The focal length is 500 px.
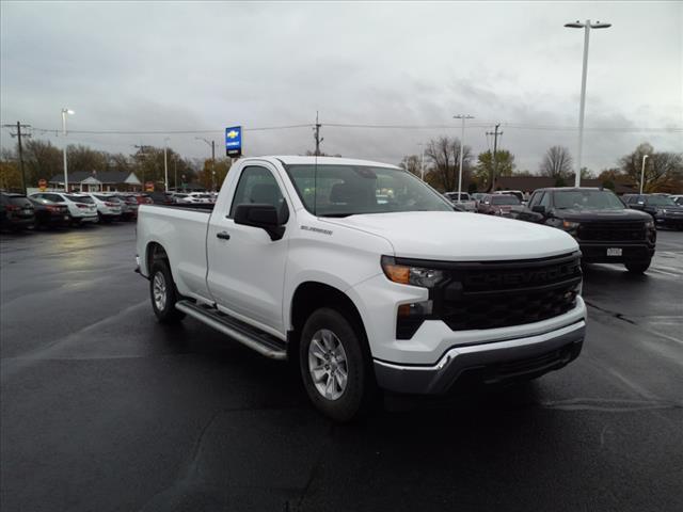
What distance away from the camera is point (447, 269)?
9.92 ft

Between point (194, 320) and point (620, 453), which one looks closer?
point (620, 453)

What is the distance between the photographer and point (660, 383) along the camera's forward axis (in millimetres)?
4461

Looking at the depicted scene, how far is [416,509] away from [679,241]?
21713mm

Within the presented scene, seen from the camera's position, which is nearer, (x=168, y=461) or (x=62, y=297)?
(x=168, y=461)

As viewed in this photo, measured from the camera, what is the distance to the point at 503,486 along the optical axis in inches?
114

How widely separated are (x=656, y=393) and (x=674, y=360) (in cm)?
112

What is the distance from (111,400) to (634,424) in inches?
162

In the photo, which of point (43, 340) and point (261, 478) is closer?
point (261, 478)

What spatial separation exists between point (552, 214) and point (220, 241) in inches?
314

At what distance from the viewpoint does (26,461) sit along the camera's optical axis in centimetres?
326

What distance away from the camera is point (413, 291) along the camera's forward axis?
9.82 ft

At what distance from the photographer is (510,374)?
123 inches

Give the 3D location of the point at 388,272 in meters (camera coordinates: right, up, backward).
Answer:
(0.29, -0.10, -3.07)

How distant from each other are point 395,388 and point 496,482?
79 cm

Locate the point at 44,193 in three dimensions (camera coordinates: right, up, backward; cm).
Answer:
(-1597, 335, -2678)

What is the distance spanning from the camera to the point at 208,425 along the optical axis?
3.72 metres

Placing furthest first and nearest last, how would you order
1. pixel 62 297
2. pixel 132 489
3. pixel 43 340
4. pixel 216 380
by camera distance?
pixel 62 297
pixel 43 340
pixel 216 380
pixel 132 489

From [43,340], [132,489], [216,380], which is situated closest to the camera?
[132,489]

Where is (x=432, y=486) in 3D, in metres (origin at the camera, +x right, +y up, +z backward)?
(0.53, -1.35, -2.91)

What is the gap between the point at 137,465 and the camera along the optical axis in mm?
3172

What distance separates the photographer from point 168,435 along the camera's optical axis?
11.7ft

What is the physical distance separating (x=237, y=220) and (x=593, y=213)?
8.34 meters
